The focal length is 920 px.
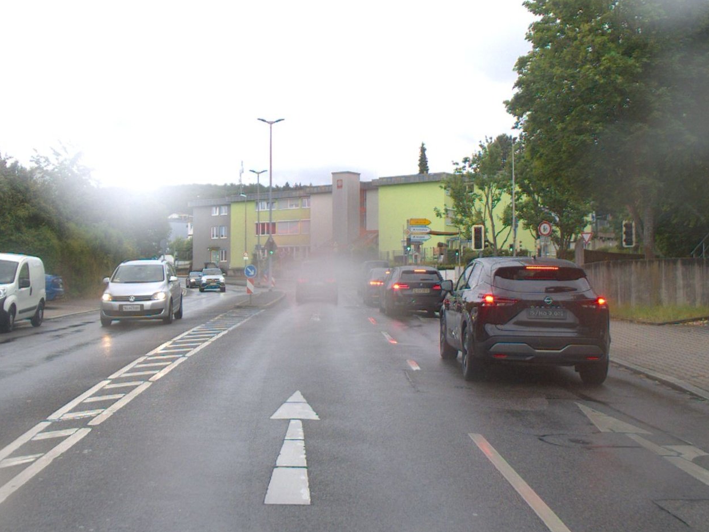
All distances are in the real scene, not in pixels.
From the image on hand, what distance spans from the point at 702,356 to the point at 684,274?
8.33 meters

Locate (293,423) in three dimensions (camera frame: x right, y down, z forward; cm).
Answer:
(-55, 135, 830)

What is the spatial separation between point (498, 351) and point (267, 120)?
4713cm

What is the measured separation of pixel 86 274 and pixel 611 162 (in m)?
23.2

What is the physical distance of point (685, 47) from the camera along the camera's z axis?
3040cm

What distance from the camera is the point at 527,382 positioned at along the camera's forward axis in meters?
11.8

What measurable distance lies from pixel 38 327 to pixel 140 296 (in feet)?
8.69

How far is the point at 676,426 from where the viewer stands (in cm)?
912

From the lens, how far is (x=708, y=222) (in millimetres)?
44011

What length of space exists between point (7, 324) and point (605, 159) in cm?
1989

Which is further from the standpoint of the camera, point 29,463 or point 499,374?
point 499,374

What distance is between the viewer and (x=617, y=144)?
1188 inches

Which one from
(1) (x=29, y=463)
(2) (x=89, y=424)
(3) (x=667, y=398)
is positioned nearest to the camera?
(1) (x=29, y=463)

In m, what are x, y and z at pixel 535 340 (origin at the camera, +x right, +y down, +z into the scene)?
(2.21, 0.87, 11.55)

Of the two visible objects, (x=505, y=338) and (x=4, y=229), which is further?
(x=4, y=229)

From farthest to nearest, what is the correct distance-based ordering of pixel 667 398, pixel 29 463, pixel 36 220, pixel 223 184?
pixel 36 220, pixel 223 184, pixel 667 398, pixel 29 463

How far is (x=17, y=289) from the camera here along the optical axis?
2097 centimetres

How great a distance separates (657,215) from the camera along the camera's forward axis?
3758 cm

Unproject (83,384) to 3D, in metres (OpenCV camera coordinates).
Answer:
(-3.19, 1.33, 10.68)

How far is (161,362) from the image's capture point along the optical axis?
13299 millimetres

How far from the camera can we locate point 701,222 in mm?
43870

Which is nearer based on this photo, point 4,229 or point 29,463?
point 29,463

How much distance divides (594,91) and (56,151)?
52721mm
